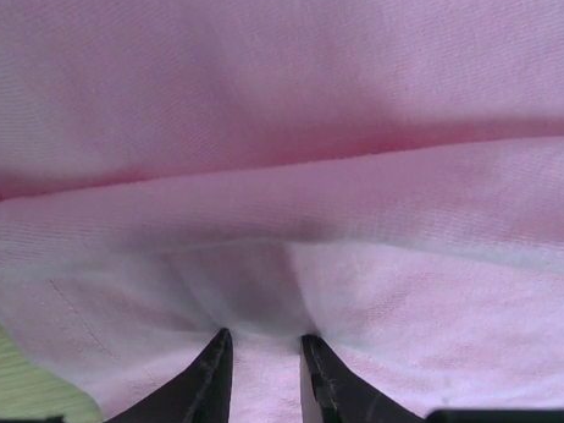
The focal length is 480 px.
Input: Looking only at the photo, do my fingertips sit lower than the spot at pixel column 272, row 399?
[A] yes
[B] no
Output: B
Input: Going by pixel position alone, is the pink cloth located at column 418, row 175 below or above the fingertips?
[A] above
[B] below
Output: A
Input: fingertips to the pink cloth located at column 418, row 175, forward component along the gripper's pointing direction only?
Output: 0.7 cm
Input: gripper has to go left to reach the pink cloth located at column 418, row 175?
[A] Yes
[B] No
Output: B
